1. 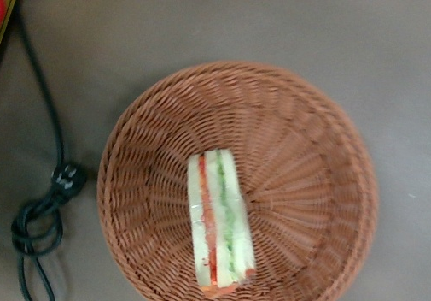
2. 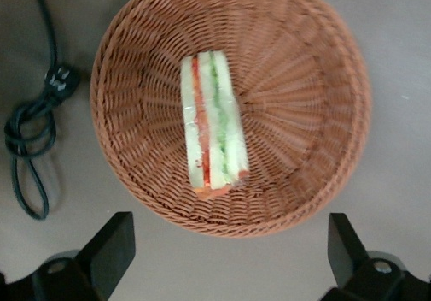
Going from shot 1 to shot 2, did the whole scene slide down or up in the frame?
Up

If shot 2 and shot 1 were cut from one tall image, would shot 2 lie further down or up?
Down

